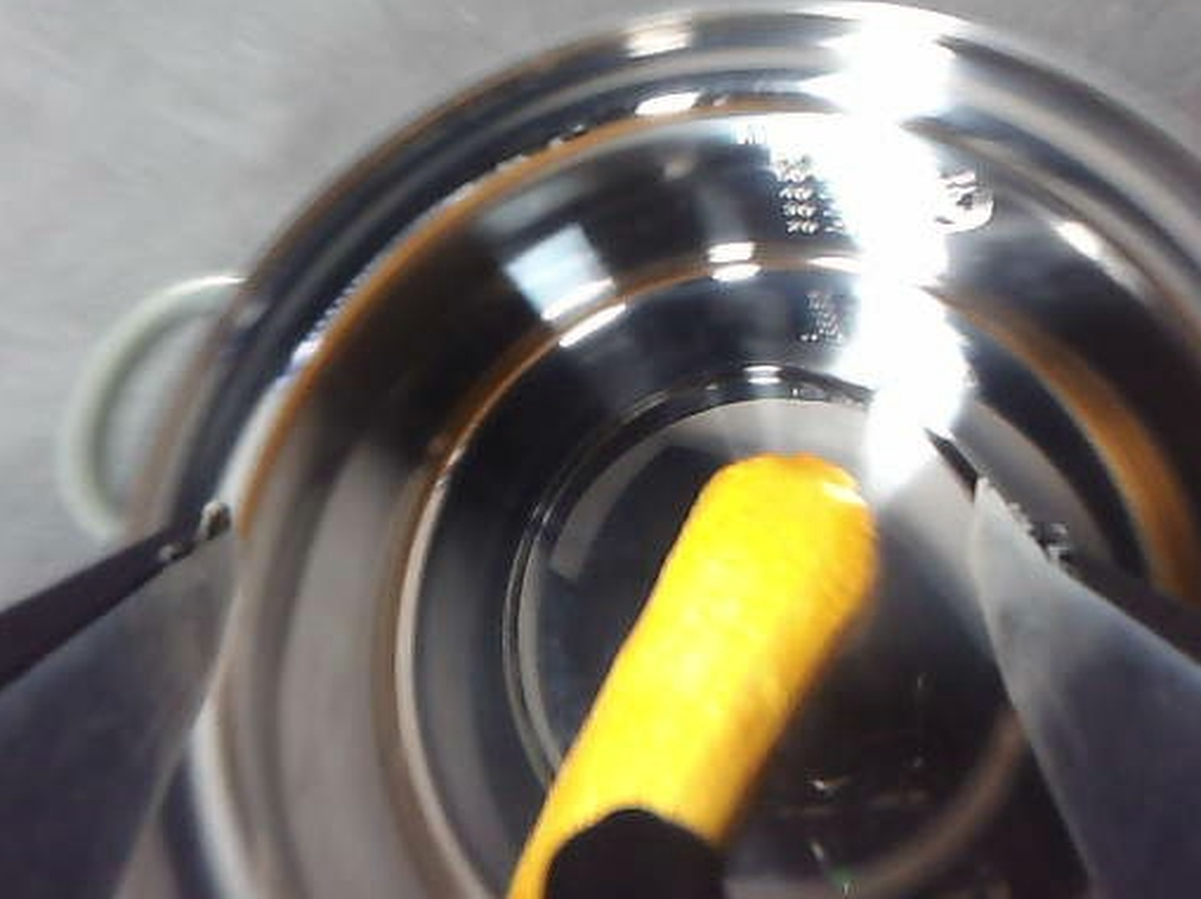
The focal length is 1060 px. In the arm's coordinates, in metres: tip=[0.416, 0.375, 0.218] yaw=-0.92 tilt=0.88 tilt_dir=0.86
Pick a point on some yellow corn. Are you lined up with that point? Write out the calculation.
Yellow corn: at (718, 664)
Spot straight below the gripper: (727, 678)
Error right in the picture ≈ -0.002 m
Error up in the picture ≈ 0.003 m
Picture right, in the arm's axes = (cos(yaw), sin(yaw)) = (cos(-0.92), sin(-0.92)) = (0.606, -0.796)
Picture up, in the arm's axes = (-sin(yaw), cos(yaw)) = (0.796, 0.606)
Move = error right × picture right + error up × picture up = -0.002 × (0.606, -0.796) + 0.003 × (0.796, 0.606) = (0.001, 0.003) m
New position = tip + move = (0.416, 0.375) + (0.001, 0.003) = (0.417, 0.378) m
Distance to move = √(0.001² + 0.003²) = 0.003 m
Lined up (within 0.02 m)? 0.003 < 0.02, so yes
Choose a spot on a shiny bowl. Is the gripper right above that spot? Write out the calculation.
Shiny bowl: at (314, 310)
Spot straight below the gripper: (727, 678)
Error right in the picture ≈ -0.084 m
Error up in the picture ≈ 0.074 m
Picture right, in the arm's axes = (cos(yaw), sin(yaw)) = (cos(-0.92), sin(-0.92)) = (0.606, -0.796)
Picture up, in the arm's axes = (-sin(yaw), cos(yaw)) = (0.796, 0.606)
Move = error right × picture right + error up × picture up = -0.084 × (0.606, -0.796) + 0.074 × (0.796, 0.606) = (0.008, 0.112) m
New position = tip + move = (0.416, 0.375) + (0.008, 0.112) = (0.424, 0.487) m
Distance to move = √(0.008² + 0.112²) = 0.112 m
Lined up (within 0.02 m)? 0.112 ≥ 0.02, so no
